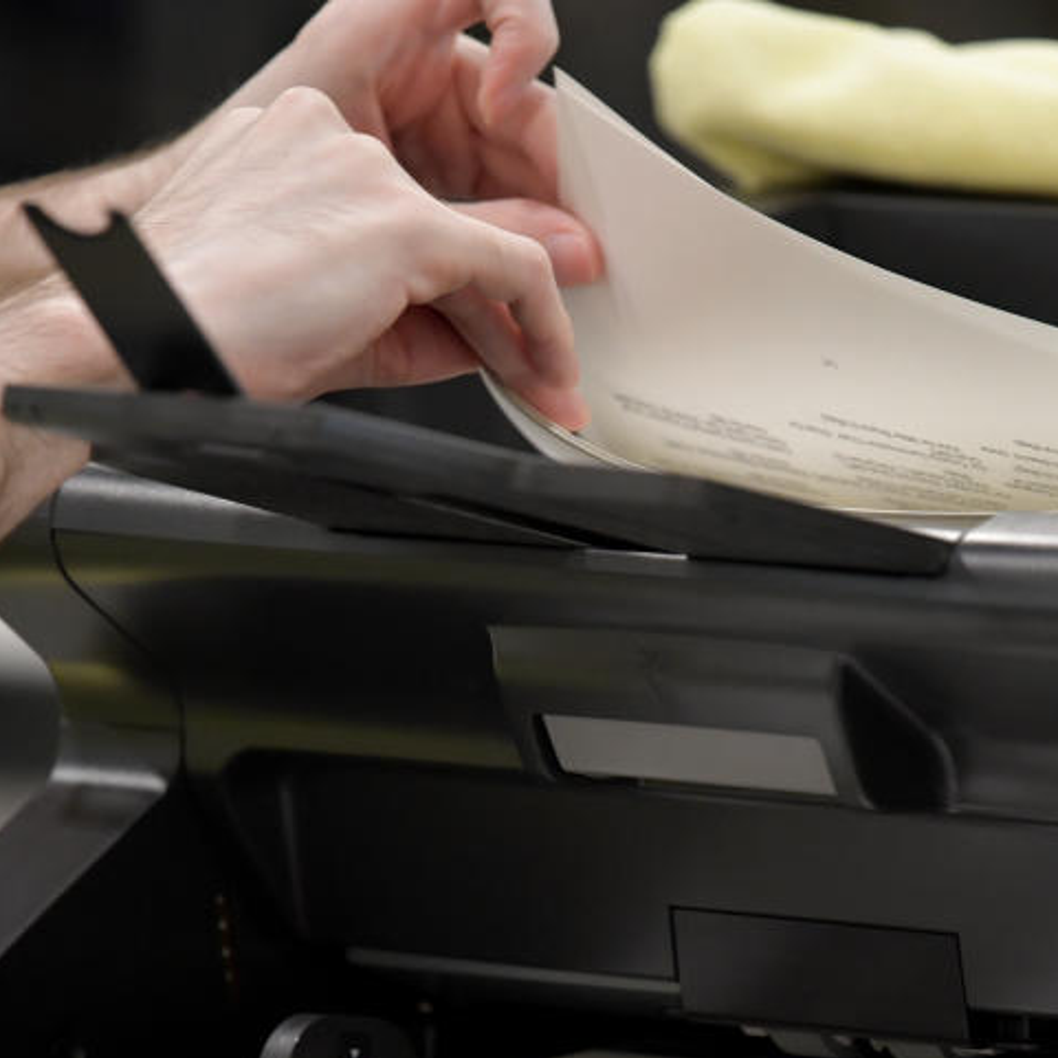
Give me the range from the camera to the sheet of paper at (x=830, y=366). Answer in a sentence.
The sheet of paper at (x=830, y=366) is at a depth of 47.2 inches.
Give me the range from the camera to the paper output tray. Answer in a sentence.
The paper output tray is at a depth of 41.7 inches.
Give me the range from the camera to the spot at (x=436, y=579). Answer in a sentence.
The spot at (x=436, y=579) is at a depth of 46.8 inches.
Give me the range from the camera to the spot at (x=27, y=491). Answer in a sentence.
The spot at (x=27, y=491) is at a depth of 48.1 inches.
